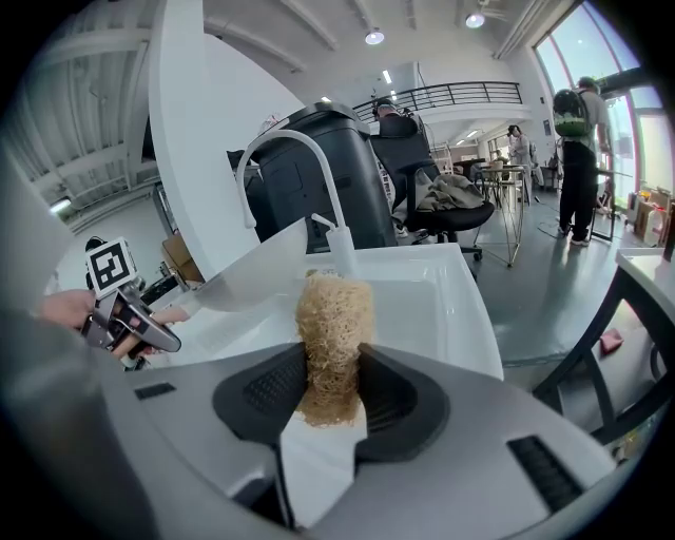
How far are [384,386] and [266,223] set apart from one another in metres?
1.02

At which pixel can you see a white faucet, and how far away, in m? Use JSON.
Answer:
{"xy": [341, 247], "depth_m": 0.355}

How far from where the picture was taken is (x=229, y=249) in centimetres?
54.7

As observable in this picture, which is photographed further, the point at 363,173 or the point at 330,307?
the point at 363,173

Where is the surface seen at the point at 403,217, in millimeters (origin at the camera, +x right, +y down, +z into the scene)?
(399, -284, 878)

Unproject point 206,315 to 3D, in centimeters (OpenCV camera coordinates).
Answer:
(-40.9, 15.8, 40.9)

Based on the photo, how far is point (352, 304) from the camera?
0.333 feet

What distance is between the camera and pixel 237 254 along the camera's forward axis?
1.891 feet

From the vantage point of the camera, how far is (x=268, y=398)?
63mm

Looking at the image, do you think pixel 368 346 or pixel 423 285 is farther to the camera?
pixel 423 285

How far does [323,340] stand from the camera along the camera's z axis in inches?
3.76

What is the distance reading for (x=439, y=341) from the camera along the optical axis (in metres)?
0.17

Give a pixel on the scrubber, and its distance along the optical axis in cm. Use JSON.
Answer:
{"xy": [331, 343], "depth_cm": 9.5}

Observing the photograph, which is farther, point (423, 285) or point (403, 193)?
point (403, 193)

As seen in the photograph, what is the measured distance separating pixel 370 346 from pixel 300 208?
27.92 inches

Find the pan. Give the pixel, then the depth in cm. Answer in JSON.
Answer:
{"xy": [253, 268], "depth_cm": 22.1}

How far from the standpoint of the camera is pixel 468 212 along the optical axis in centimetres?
72.9

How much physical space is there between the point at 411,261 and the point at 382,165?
0.89 metres

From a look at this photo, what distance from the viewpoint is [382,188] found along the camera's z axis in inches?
29.93

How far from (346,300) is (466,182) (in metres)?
1.16
